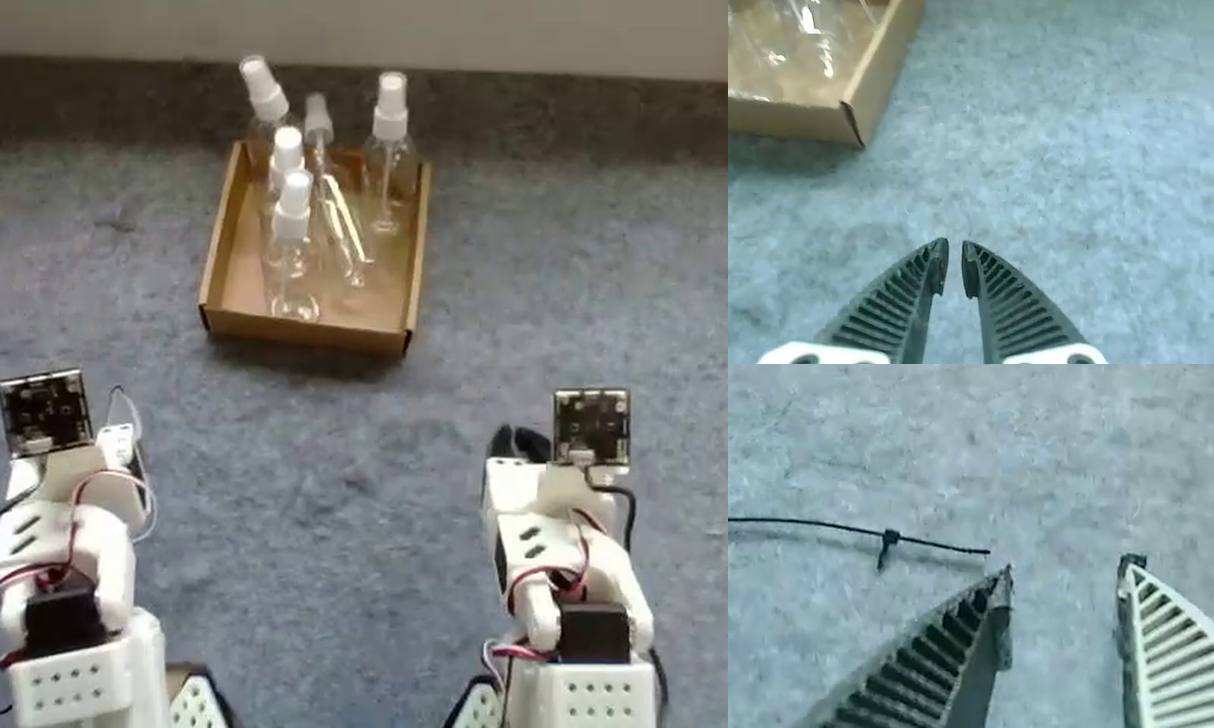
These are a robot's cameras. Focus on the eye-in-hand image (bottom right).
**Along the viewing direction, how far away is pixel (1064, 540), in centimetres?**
20.9 cm.

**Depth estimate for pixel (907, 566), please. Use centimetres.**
21.3 cm.

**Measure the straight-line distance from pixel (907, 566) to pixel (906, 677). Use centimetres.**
11.1 cm.

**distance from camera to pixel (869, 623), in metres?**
0.206 m.

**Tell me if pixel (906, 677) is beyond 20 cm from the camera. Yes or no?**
No.

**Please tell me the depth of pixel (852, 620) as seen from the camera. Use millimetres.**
207 mm.

